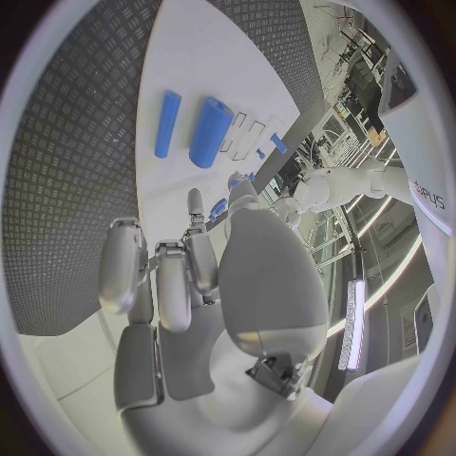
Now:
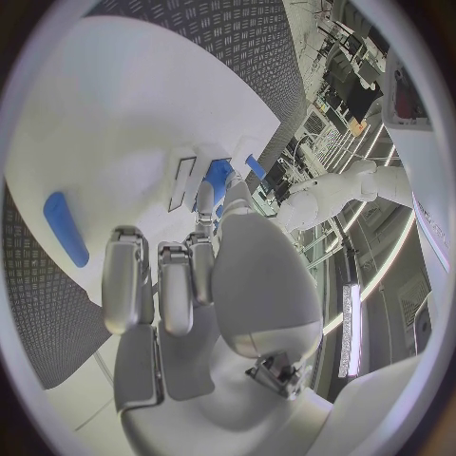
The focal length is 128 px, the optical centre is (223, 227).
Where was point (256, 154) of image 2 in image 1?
[279, 134]
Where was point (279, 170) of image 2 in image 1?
[295, 168]
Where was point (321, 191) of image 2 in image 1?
[334, 179]
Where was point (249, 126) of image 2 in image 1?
[276, 108]
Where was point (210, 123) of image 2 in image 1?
[254, 96]
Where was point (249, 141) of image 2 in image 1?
[275, 120]
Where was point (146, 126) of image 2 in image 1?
[225, 83]
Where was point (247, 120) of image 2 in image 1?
[276, 102]
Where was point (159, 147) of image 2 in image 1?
[226, 99]
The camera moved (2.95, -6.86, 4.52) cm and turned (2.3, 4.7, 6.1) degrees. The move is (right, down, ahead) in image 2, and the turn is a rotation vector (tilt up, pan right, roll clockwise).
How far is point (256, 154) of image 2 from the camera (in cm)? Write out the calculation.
Match in image 1: (279, 134)
Lens distortion: too large to triangulate
Depth ≈ 26.2 cm
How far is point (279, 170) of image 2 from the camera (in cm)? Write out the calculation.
Match in image 1: (295, 168)
Lens distortion: too large to triangulate
Depth ≈ 158.8 cm
